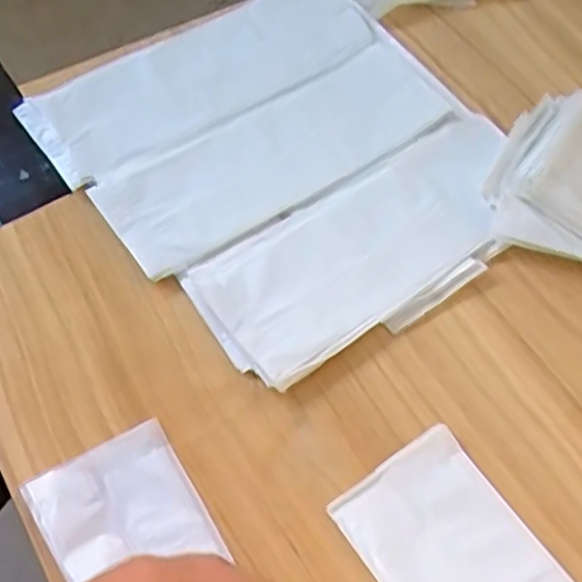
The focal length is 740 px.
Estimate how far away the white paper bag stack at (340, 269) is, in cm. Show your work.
Edges: (197, 309), (500, 136)
Real size: about 22.3 cm
Size in pixels = sqrt((500 - 197)^2 + (309 - 136)^2) = 349 px
Depth = focal length * real size / size in pixels = 740 * 22.3 / 349 = 47.3 cm
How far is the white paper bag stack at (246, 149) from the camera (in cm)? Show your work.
Edges: (120, 239), (417, 73)
Real size: about 23.6 cm
Size in pixels = sqrt((417 - 120)^2 + (239 - 73)^2) = 340 px
Depth = focal length * real size / size in pixels = 740 * 23.6 / 340 = 51.4 cm
